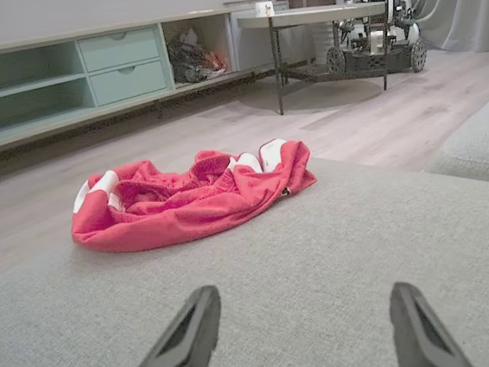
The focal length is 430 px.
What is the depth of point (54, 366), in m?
0.297
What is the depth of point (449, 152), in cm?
66.7
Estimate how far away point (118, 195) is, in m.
0.461
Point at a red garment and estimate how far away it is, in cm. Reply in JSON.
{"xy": [230, 190], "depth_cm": 45.5}
